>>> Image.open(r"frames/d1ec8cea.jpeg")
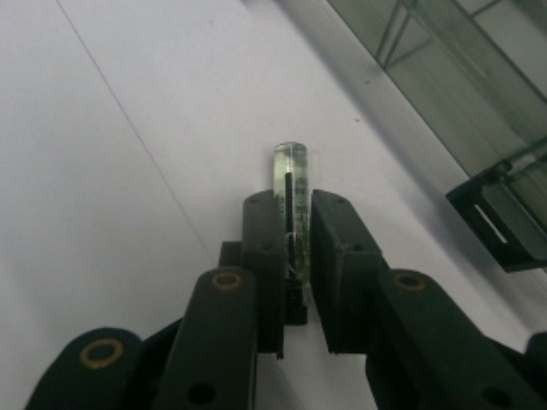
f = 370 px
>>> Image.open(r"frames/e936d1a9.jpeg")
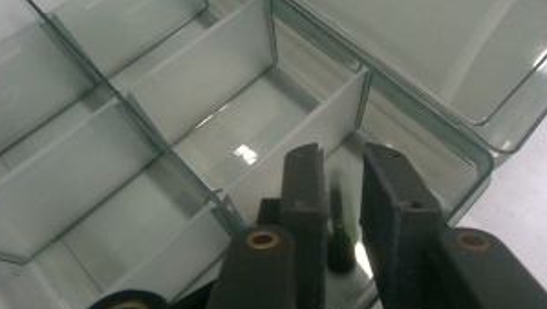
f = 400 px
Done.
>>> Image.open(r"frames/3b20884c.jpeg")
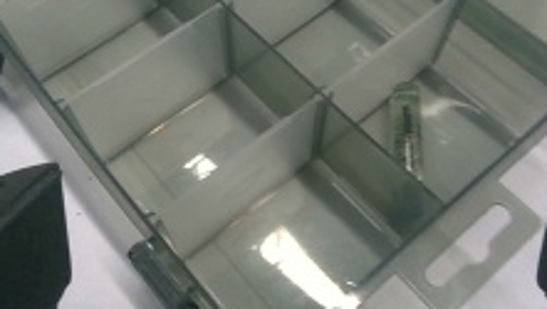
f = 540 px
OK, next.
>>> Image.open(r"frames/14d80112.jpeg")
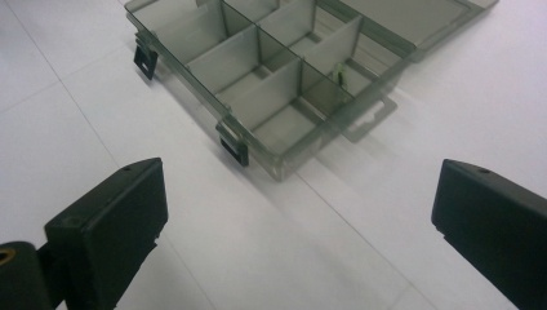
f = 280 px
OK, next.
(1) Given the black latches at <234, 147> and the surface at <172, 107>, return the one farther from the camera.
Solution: The surface at <172, 107>.
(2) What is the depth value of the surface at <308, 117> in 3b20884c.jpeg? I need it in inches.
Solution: 6.5 inches.
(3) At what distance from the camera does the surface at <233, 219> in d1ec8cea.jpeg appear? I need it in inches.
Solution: 4.5 inches.
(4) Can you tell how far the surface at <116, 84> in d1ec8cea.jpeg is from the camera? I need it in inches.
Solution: 4.9 inches.
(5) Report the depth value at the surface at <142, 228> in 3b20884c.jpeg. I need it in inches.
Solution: 5.9 inches.
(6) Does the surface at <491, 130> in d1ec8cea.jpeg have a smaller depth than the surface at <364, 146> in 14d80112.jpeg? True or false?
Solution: True.
